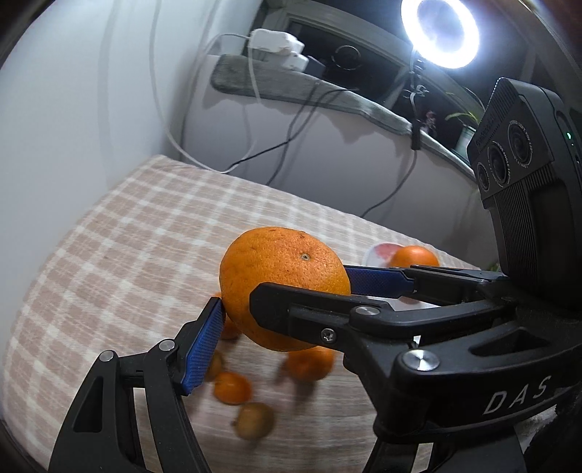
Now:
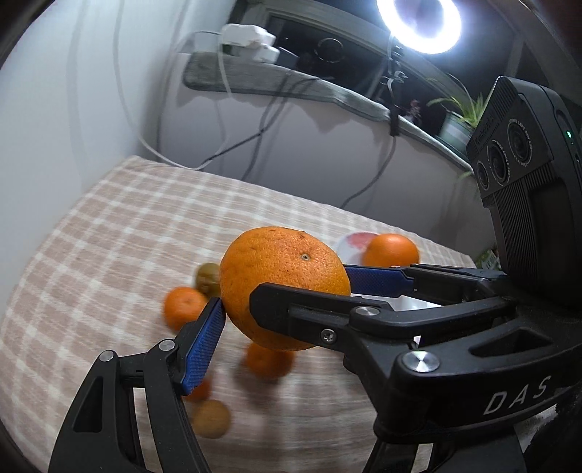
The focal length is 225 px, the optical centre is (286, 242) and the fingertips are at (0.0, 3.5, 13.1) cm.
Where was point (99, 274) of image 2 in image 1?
[129, 274]
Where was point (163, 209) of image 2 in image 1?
[195, 212]
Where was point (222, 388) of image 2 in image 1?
[263, 391]
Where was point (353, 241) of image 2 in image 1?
[380, 252]
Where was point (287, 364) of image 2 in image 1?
[326, 367]
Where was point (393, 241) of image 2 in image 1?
[417, 253]
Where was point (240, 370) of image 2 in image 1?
[280, 373]
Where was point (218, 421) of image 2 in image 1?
[260, 423]
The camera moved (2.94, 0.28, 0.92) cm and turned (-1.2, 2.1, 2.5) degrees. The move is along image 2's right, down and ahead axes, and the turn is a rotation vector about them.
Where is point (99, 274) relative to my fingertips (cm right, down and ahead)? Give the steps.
Same point in image 1: (129, 274)
Lens distortion: too large to triangulate
Depth by eye ≈ 16.0 cm
Right of the camera ≈ -18.3 cm
Down from the camera ≈ 3.1 cm
Offset = (right, down, depth) − fingertips = (-18.3, 3.1, 16.0) − (0.0, 3.5, 13.1) = (-18.3, -0.4, 2.9) cm
Between the fingers? no
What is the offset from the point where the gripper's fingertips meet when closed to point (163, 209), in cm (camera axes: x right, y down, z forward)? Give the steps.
Same point in image 1: (195, 212)
Lens distortion: too large to triangulate
Depth by eye ≈ 24.9 cm
Right of the camera ≈ -15.4 cm
Down from the camera ≈ -4.1 cm
Offset = (right, down, depth) − fingertips = (-15.4, -4.1, 24.9) − (0.0, 3.5, 13.1) = (-15.4, -7.6, 11.8) cm
Between the fingers? no
